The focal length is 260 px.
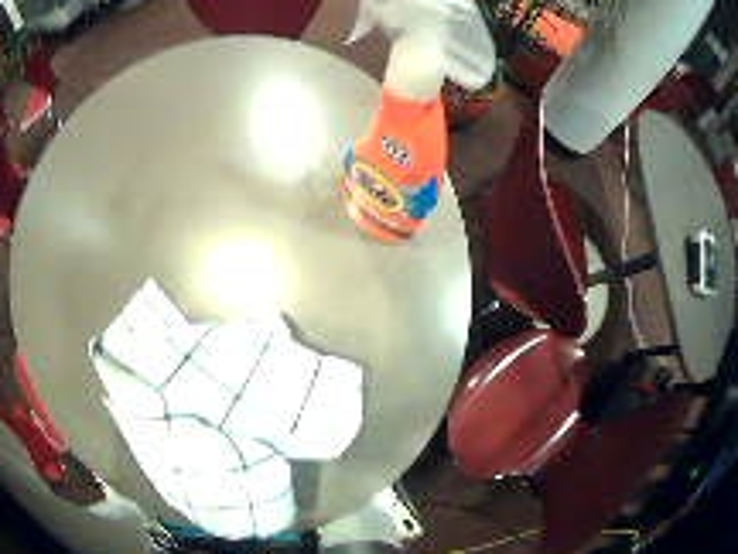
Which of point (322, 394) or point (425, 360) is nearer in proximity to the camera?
point (322, 394)

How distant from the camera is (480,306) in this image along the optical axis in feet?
3.722

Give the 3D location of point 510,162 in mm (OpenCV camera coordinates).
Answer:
(358, -256, 546)

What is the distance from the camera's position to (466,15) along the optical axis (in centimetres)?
6.9

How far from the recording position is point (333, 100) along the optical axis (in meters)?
0.369

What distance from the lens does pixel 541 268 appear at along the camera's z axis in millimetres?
424

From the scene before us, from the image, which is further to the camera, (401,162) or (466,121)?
(466,121)

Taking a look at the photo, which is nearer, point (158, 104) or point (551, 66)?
point (158, 104)

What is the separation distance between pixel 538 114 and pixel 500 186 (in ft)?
0.721

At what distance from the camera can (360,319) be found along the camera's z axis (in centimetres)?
32.6

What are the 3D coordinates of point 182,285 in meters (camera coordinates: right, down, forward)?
(-0.249, 0.030, 0.313)

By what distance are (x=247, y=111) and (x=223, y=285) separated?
301mm

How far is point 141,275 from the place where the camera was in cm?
30.7

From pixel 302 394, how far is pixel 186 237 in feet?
0.862

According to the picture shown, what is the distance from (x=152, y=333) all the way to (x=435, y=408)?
1.220ft

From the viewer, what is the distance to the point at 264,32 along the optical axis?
0.574 metres

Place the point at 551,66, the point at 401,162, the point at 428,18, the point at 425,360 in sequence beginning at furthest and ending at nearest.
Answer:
the point at 551,66 → the point at 425,360 → the point at 401,162 → the point at 428,18

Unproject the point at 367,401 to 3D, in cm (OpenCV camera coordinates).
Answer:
(-0.1, 15.2, 31.4)

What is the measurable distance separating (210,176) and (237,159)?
0.052 meters

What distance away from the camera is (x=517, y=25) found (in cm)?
67.2

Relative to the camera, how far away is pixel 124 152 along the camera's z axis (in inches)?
12.93

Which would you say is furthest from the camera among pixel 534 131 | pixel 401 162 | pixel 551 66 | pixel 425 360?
pixel 551 66

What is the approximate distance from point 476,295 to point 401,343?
0.925 meters
